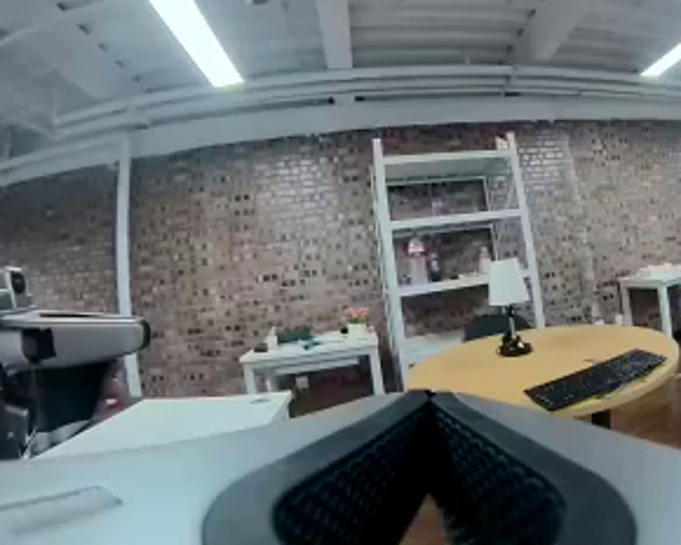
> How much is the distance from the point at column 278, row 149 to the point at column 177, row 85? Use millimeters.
1172
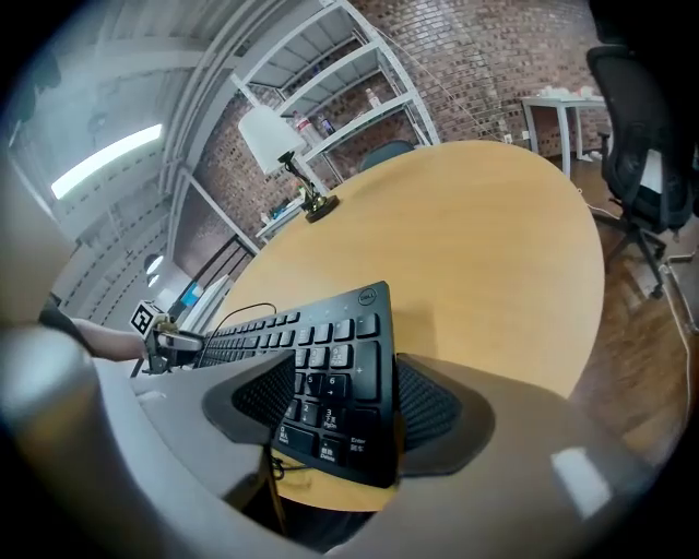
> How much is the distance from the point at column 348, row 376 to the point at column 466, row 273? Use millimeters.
122
